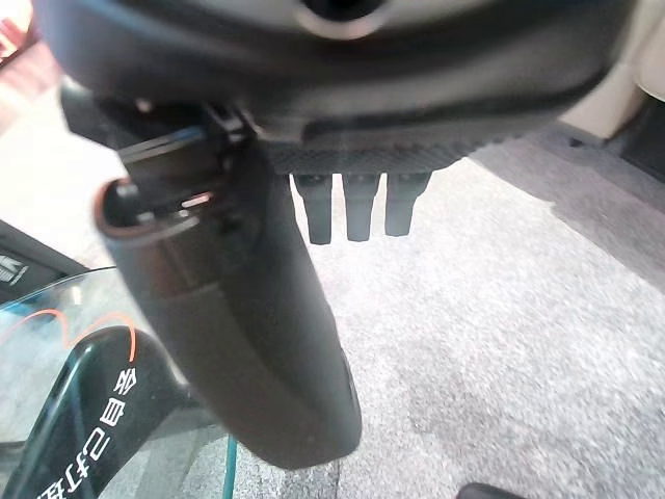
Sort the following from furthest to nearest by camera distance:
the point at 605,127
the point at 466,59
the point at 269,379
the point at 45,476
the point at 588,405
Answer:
the point at 605,127 → the point at 588,405 → the point at 45,476 → the point at 269,379 → the point at 466,59

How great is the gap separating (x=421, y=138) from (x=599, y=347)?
2.071ft

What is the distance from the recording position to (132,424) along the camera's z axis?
1.001 feet

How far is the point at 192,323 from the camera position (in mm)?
60

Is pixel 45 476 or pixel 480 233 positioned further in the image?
pixel 480 233

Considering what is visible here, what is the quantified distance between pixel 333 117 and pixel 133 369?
1.239 feet

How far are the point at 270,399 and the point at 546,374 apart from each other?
0.592 metres

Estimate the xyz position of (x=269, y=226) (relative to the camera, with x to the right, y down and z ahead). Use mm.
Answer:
(-12, -7, 63)

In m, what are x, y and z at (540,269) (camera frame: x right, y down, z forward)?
(0.398, 0.019, 0.590)

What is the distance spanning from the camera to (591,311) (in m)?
0.531

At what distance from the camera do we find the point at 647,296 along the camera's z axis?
51.4cm

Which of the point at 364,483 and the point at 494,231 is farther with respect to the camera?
the point at 494,231

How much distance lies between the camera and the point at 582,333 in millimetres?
520

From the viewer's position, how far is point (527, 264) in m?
0.602

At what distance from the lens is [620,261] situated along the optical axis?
1.820ft

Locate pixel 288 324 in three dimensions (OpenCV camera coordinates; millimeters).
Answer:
(-9, 14, 67)

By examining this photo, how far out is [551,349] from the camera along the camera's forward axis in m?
0.523

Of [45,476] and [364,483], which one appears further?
[364,483]

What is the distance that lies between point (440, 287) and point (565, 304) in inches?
8.29

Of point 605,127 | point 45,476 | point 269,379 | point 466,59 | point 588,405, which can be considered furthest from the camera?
point 605,127

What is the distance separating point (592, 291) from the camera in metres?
0.545

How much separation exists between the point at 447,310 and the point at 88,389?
22.03 inches

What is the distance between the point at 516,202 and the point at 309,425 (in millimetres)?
744
